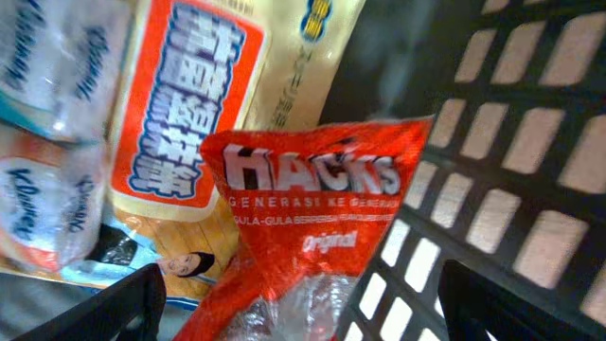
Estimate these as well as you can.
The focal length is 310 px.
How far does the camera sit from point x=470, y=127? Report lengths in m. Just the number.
0.149
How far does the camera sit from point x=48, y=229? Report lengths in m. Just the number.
0.123
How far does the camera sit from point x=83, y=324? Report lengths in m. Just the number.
0.064
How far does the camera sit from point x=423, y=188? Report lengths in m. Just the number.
0.162
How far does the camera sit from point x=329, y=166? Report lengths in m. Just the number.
0.133
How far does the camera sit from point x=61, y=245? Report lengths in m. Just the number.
0.127
